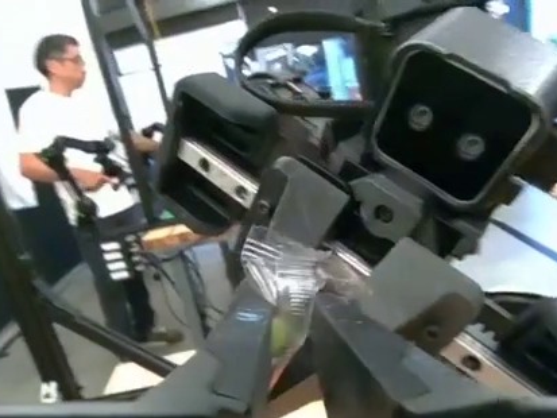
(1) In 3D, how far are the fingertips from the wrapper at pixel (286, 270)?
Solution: About 2.1 cm
